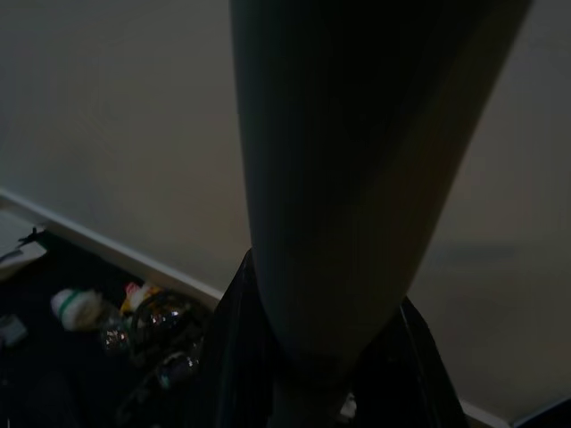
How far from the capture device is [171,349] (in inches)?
25.24

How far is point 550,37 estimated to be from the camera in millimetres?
224

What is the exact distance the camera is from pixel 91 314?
67.4 cm

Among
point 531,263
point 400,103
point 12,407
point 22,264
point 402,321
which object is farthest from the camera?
point 22,264

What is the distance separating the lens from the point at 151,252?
0.689 m

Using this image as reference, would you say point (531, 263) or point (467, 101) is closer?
point (467, 101)

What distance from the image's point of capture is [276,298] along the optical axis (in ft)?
0.205

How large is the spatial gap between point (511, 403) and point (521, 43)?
1.562 feet

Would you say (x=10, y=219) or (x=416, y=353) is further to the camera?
(x=10, y=219)

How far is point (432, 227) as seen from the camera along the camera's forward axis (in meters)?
0.065

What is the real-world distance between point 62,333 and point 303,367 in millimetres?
764

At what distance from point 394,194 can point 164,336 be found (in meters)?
0.684

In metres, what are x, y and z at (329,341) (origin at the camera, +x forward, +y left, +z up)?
(0.064, -0.008, -0.023)

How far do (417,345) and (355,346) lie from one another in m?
0.012

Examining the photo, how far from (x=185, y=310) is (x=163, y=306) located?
0.041 m

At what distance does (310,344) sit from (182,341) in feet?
2.146

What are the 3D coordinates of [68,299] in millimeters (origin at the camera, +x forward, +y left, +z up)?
(673, 413, -162)

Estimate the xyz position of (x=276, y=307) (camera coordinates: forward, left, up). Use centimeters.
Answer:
(6.3, 0.2, -1.6)

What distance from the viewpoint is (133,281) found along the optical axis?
757mm

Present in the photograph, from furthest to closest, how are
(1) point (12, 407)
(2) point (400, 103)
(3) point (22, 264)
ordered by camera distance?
1. (3) point (22, 264)
2. (1) point (12, 407)
3. (2) point (400, 103)

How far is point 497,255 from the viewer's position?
34.4 centimetres

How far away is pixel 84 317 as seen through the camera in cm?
66.6

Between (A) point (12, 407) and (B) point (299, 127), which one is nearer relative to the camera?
(B) point (299, 127)
